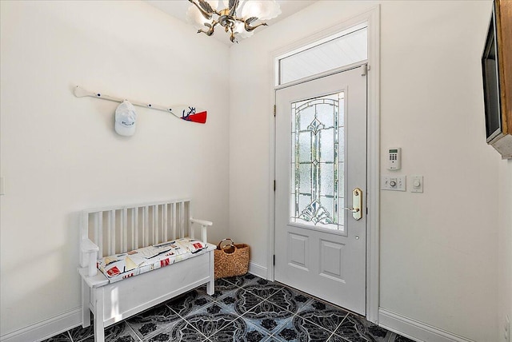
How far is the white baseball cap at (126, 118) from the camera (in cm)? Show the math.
Endpoints: (126, 100), (124, 136)
Real span ~ 31.3 cm
Span in the image = sqrt((126 - 124)**2 + (136 - 100)**2) = 36 px
Focal length ~ 260 px
Depth = focal length * real span / span in the image = 260 * 31.3 / 36 = 226.1 cm
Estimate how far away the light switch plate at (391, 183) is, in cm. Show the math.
Endpoints: (380, 183), (406, 183)
Real span ~ 19.5 cm
Span in the image = 406 - 380 = 26 px
Depth = focal length * real span / span in the image = 260 * 19.5 / 26 = 195.0 cm
